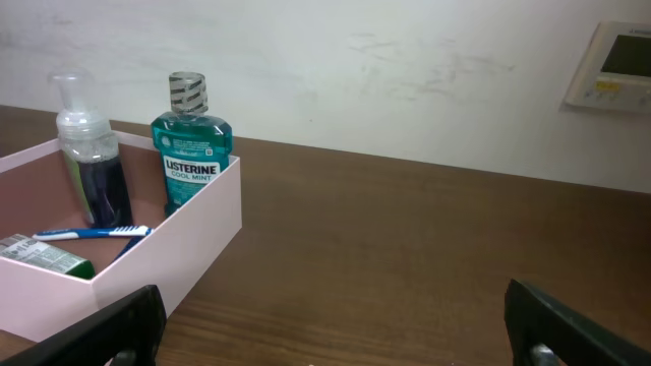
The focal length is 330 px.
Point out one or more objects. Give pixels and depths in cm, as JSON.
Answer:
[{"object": "container", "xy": [188, 242], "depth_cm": 28.4}, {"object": "wall-mounted control panel", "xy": [615, 66], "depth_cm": 49.7}]

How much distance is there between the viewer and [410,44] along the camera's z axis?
1.731 feet

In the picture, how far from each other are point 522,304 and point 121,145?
41.8 centimetres

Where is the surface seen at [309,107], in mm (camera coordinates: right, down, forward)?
(-23, -135, 598)

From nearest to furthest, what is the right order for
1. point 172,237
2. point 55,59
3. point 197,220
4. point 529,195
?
point 172,237
point 197,220
point 529,195
point 55,59

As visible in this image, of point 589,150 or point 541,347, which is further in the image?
point 589,150

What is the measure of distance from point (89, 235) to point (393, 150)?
1.579 feet

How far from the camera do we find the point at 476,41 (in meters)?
0.514

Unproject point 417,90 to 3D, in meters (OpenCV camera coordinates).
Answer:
(0.162, -0.155, 0.561)

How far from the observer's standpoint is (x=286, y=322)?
284 millimetres

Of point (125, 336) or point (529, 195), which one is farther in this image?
point (529, 195)

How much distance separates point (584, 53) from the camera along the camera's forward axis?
50.2 cm

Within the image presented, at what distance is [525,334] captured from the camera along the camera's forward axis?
0.083m

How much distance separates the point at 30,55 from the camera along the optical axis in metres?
0.615

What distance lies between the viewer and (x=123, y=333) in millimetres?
76

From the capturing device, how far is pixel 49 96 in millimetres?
652

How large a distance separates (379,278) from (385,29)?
388 mm

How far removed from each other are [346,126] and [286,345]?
1.382 ft
